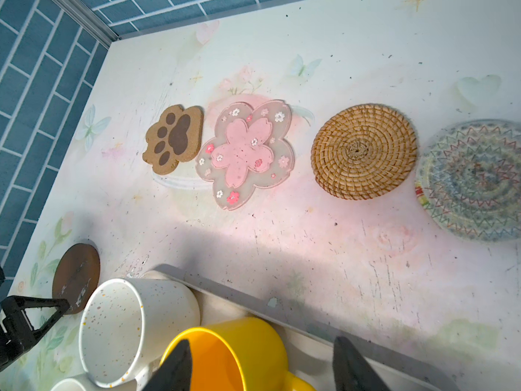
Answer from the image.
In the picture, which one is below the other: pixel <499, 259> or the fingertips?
the fingertips

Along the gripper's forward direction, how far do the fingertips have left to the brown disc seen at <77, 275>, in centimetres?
26.0 centimetres

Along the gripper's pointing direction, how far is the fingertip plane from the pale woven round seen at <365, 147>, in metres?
0.215 metres

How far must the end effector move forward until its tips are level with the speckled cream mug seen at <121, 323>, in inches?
5.2 inches

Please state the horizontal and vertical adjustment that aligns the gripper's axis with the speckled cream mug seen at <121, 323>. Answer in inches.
left 6.1 inches / down 5.8 inches

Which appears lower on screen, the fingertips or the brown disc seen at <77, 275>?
the fingertips

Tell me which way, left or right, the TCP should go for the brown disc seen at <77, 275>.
left

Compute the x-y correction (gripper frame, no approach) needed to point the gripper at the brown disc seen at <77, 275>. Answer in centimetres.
left 30.4 centimetres / down 19.6 centimetres

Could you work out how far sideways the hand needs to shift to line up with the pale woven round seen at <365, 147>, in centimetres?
right 12.0 centimetres

